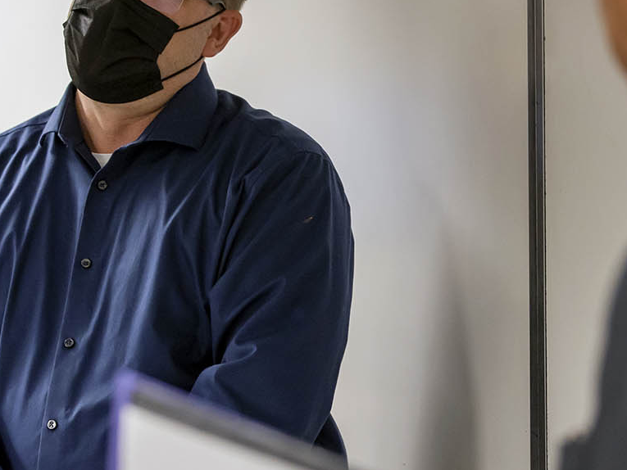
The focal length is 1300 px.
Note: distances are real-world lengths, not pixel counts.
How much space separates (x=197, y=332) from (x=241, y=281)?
0.11 m

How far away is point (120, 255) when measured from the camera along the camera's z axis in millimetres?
1856

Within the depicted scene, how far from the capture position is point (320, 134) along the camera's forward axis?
2137 millimetres

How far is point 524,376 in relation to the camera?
1824 millimetres

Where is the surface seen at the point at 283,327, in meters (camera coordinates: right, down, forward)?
(-0.04, 0.12, 1.71)

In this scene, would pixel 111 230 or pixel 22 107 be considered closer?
pixel 111 230

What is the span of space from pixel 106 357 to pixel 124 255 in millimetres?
146

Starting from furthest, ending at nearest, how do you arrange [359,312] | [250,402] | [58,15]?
[58,15] → [359,312] → [250,402]

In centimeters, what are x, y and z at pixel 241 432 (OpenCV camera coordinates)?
(-4, 12, 77)

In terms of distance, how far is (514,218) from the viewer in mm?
1829

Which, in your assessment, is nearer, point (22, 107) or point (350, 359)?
point (350, 359)

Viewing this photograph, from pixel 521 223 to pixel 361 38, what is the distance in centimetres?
43

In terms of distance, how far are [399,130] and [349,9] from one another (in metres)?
0.22

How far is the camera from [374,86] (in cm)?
203

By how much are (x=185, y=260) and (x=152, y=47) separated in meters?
0.31

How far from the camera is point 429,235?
196cm

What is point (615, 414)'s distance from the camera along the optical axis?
0.69 m

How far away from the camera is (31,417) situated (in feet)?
6.11

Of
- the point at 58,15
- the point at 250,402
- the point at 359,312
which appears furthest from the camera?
the point at 58,15

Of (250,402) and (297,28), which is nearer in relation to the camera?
(250,402)

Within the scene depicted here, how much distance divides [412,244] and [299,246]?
0.97 feet

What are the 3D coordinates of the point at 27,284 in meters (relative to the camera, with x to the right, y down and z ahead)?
(-0.41, 0.07, 1.91)

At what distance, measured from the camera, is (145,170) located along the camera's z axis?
1.88 metres
